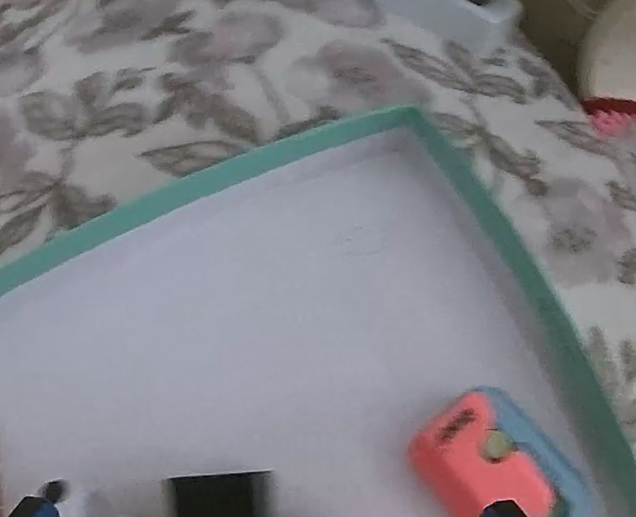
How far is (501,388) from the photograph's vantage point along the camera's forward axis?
0.18m

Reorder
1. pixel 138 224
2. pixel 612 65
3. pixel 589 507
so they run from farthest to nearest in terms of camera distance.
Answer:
pixel 612 65 → pixel 138 224 → pixel 589 507

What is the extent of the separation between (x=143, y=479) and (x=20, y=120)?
207mm

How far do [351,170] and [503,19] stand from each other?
144mm

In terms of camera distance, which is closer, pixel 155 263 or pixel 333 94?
pixel 155 263

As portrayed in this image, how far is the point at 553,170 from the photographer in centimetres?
24.0

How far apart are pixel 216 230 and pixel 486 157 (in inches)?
5.38

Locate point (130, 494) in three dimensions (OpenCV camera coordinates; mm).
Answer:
(-68, 85, 159)

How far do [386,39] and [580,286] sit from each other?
0.17m

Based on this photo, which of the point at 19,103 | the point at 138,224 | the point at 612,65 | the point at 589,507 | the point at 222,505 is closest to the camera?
the point at 222,505

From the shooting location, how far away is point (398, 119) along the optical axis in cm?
21.4

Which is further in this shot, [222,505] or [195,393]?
[195,393]

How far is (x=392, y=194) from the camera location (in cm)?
22.1

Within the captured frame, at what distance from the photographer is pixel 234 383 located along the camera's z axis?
18.1 cm

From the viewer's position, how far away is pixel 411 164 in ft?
0.75

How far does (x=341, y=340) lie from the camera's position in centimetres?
19.0

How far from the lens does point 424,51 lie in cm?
27.4

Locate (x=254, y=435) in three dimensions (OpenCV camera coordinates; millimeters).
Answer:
(-22, 64, 172)

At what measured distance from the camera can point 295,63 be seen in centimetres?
26.2

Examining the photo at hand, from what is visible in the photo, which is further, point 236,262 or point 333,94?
point 333,94

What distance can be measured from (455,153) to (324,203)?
0.196 feet

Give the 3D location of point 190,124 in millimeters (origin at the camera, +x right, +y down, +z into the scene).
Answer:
(-62, -69, 241)

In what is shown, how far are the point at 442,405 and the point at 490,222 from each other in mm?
76
